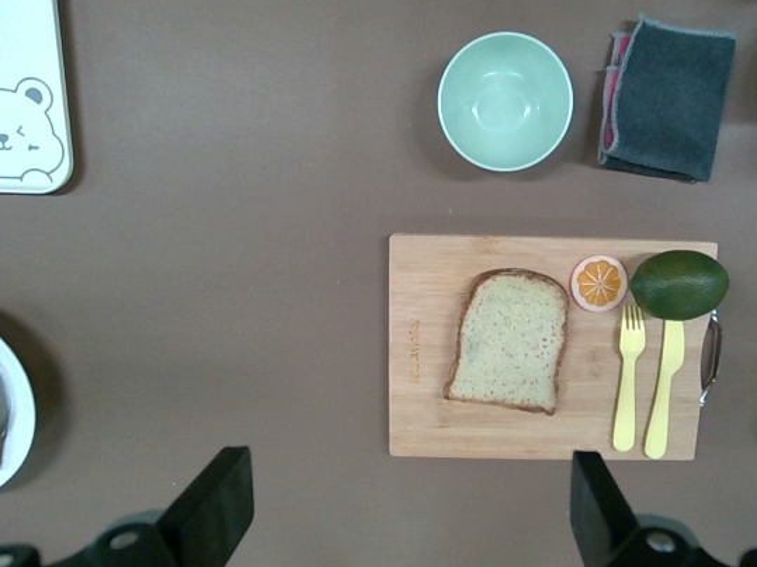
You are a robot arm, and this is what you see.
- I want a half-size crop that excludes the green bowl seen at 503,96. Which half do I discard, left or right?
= right
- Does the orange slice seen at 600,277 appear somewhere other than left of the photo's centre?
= yes
